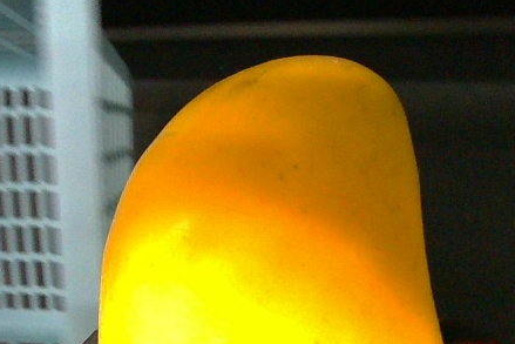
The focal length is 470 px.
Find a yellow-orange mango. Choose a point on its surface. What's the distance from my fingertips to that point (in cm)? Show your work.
Where the fingertips would meet: at (252, 325), depth ≈ 10.0 cm
Yellow-orange mango: at (273, 310), depth ≈ 6.4 cm
Forward = object depth - fingertip depth = 6.4 - 10.0 = -3.6 cm
Right of the fingertips ≈ 0.0 cm
Down from the fingertips ≈ -1.0 cm
Straight-line distance = √(forward² + right² + down²) = √((-3.6)² + 0.0² + (-1.0)²) = 3.7 cm
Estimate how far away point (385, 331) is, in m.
0.065
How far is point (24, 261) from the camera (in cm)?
37.2
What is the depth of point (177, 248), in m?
0.067
